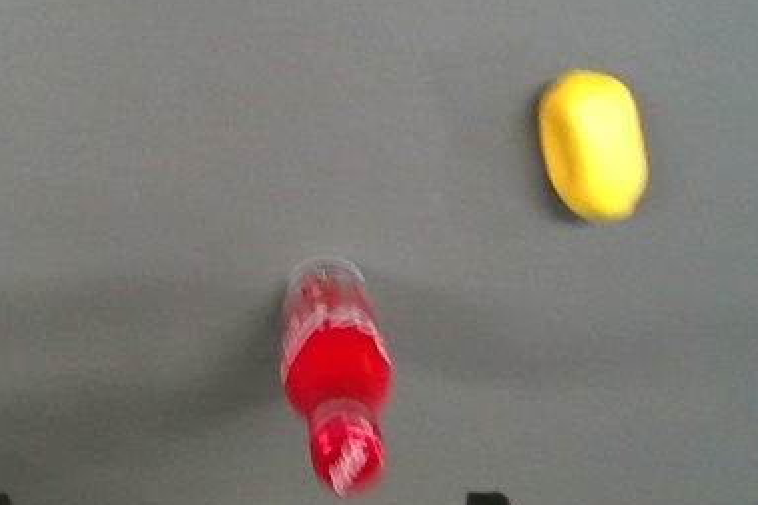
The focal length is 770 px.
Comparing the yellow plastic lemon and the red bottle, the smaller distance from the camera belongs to the red bottle.
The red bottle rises 19 centimeters from the table.
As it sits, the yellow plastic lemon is 3 centimeters tall.
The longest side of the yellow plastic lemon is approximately 8 centimeters.
